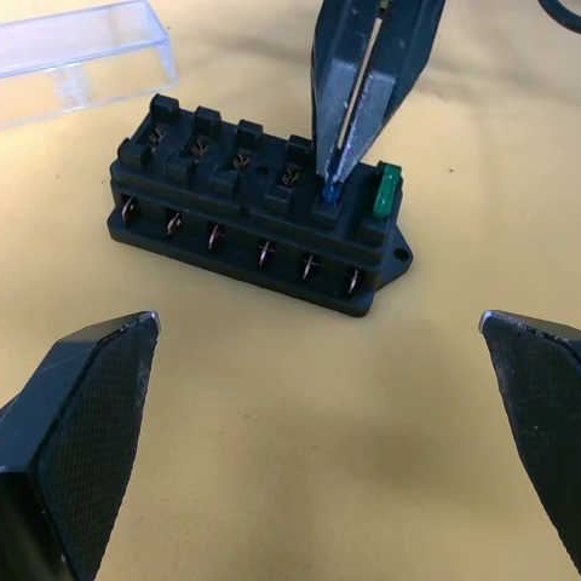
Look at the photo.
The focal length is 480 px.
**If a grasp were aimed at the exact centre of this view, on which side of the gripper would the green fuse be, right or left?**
Right.

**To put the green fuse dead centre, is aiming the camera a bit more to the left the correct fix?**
No.

